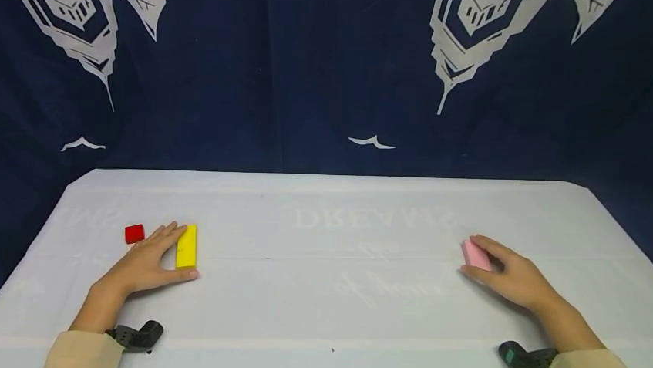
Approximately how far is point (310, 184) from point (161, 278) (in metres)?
0.353

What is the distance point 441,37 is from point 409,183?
31.5 centimetres

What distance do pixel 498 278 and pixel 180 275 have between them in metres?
0.448

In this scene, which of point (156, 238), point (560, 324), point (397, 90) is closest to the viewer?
point (560, 324)

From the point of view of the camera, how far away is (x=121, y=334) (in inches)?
16.49

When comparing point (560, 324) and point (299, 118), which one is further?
point (299, 118)

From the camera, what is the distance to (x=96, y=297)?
43.0 centimetres

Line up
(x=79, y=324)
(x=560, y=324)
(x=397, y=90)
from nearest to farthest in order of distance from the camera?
1. (x=79, y=324)
2. (x=560, y=324)
3. (x=397, y=90)

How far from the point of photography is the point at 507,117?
649mm

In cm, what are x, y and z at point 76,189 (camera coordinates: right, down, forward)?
(-49.1, 1.2, 66.0)

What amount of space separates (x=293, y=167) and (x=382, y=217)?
0.204 metres

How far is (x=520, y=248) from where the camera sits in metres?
0.651

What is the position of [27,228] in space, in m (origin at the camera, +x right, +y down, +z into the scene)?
(-0.530, 0.088, 0.581)

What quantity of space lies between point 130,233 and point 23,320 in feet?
0.639

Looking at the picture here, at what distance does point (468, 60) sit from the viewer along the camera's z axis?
567mm

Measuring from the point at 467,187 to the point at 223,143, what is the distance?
1.571 feet

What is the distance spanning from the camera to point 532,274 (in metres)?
0.545

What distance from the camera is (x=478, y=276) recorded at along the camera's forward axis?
0.569 metres

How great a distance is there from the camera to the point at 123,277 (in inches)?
17.87

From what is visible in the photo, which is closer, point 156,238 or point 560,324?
point 560,324

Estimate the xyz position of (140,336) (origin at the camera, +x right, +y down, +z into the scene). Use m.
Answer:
(-0.231, 0.211, 0.429)

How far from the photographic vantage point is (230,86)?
576mm
